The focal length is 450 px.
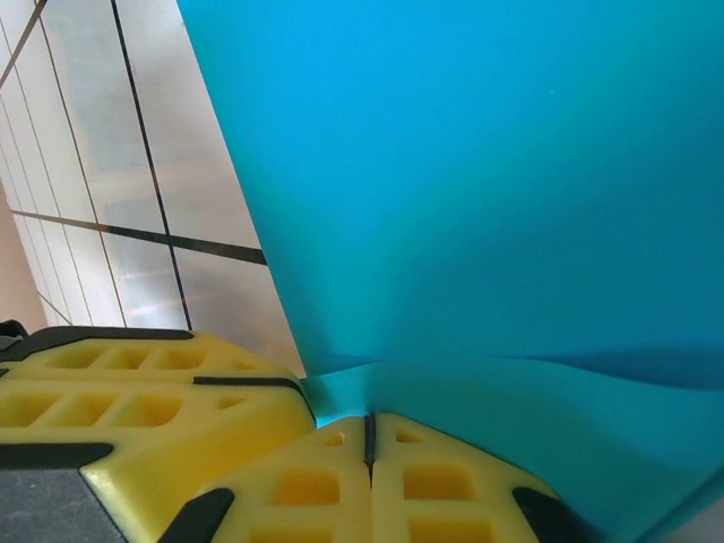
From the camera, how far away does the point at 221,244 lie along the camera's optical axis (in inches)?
5.03

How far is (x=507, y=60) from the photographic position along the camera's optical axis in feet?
0.176

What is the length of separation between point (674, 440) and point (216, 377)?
0.080 meters

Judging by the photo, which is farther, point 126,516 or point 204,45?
point 204,45

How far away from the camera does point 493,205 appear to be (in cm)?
6.0

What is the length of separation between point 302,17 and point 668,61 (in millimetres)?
58

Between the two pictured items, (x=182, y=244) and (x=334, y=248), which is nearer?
(x=334, y=248)

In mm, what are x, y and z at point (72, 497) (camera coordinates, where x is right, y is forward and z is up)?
(-45, 70, -35)

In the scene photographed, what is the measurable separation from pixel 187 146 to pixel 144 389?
71mm

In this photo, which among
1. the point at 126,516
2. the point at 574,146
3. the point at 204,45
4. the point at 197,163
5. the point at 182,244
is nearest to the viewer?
the point at 574,146

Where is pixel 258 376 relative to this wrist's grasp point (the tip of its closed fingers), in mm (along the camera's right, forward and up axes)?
(-24, 3, 13)

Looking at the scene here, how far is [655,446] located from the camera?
0.172 ft

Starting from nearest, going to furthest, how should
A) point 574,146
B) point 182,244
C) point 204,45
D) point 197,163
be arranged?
point 574,146 → point 204,45 → point 197,163 → point 182,244

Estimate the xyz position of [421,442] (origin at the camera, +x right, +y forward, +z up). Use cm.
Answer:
(1.0, 7.7, -2.9)

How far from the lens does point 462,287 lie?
6.8cm

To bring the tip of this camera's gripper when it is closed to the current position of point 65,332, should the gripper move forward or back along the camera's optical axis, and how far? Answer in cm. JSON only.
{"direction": "forward", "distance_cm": 2.0}

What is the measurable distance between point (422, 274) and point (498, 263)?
0.014m

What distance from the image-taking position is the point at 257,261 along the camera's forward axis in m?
0.115

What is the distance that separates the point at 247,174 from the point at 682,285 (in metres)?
0.087

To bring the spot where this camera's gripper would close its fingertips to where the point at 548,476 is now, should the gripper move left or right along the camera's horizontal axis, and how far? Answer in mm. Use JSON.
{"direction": "right", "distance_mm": 25}

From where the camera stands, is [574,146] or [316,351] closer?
[574,146]

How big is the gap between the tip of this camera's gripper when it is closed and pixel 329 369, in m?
0.018

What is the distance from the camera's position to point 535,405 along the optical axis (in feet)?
0.209

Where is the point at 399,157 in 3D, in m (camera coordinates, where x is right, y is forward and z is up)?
(0.006, 0.070, 0.019)

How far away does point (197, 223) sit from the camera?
136mm

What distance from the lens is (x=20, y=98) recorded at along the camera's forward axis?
0.291 meters
